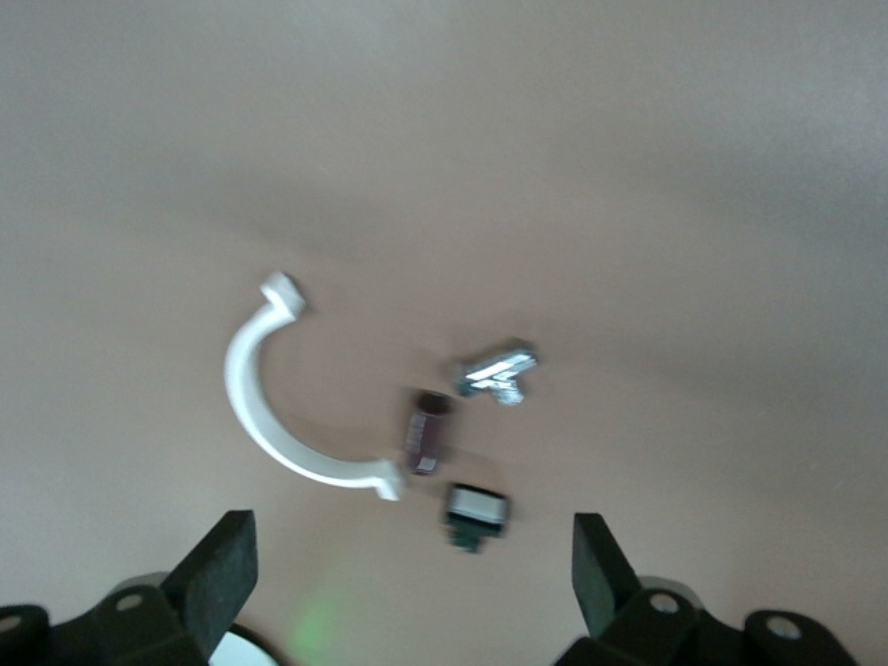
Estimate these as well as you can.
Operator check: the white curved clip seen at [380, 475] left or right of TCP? Left
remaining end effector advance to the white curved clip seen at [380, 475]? 26.8 centimetres
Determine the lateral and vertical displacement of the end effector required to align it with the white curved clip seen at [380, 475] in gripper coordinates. 4.5 centimetres left, 7.3 centimetres down
